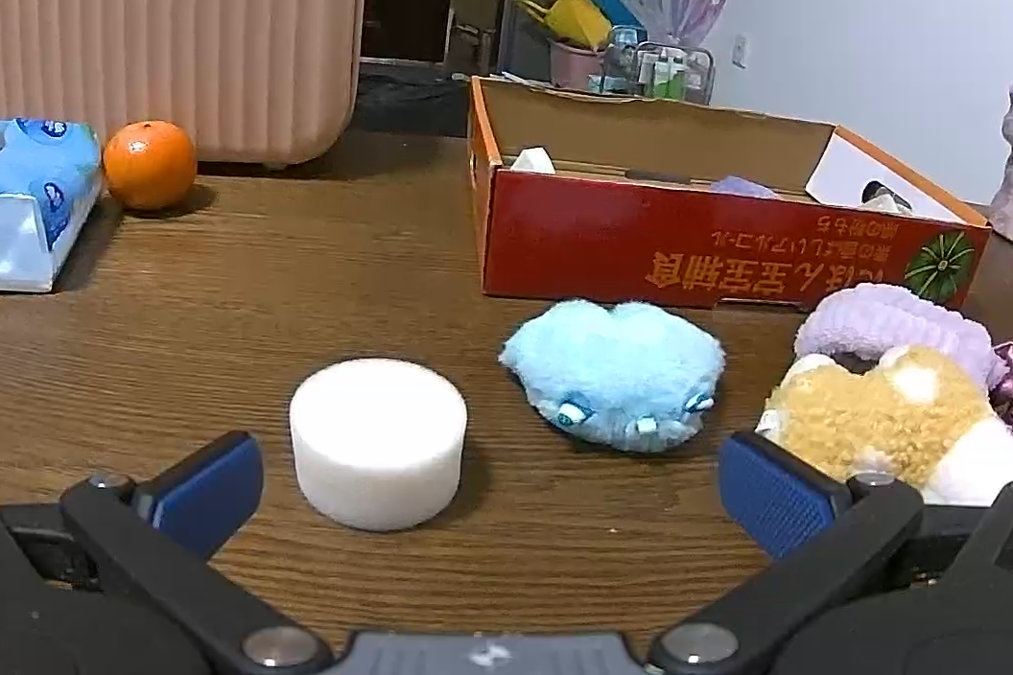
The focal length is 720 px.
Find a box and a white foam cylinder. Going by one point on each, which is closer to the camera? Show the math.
Box: at (627, 221), depth ≈ 35.6 cm
White foam cylinder: at (377, 428), depth ≈ 22.3 cm
Compare the depths: 22.3 < 35.6
Answer: white foam cylinder
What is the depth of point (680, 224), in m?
0.358
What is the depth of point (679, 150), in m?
0.585
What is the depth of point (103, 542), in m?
0.075
